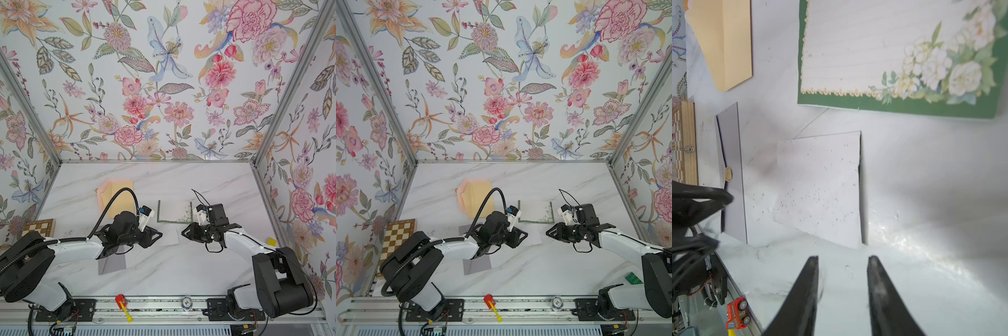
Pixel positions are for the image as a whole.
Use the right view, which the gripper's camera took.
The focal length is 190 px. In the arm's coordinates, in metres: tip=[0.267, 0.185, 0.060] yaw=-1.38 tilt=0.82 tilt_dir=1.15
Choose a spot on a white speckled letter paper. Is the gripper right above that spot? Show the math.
White speckled letter paper: at (820, 186)
Where the gripper would land: (891, 235)
Error right in the image: about -0.073 m
Error up in the image: about 0.026 m
Image right, in the arm's axes = (cos(yaw), sin(yaw)) = (cos(-1.38), sin(-1.38)) = (0.190, -0.982)
Image up, in the arm's axes = (-sin(yaw), cos(yaw)) = (0.982, 0.190)
Move = error right * image right + error up * image up = -0.073 * (0.190, -0.982) + 0.026 * (0.982, 0.190) = (0.012, 0.077) m
New position = tip + move = (0.267, 0.185) + (0.012, 0.077) = (0.279, 0.262) m
Length of the move = sqrt(0.012^2 + 0.077^2) = 0.078 m
Lined up (within 0.02 m)? 0.078 >= 0.02, so no
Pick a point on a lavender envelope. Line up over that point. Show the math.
Lavender envelope: at (732, 151)
Where the gripper would land: (891, 235)
Error right in the image: about -0.299 m
Error up in the image: about 0.059 m
Image right, in the arm's axes = (cos(yaw), sin(yaw)) = (cos(-1.38), sin(-1.38)) = (0.190, -0.982)
Image up, in the arm's axes = (-sin(yaw), cos(yaw)) = (0.982, 0.190)
Move = error right * image right + error up * image up = -0.299 * (0.190, -0.982) + 0.059 * (0.982, 0.190) = (0.001, 0.305) m
New position = tip + move = (0.267, 0.185) + (0.001, 0.305) = (0.268, 0.490) m
Length of the move = sqrt(0.001^2 + 0.305^2) = 0.305 m
Lined up before moving (within 0.02 m)? 0.305 >= 0.02, so no
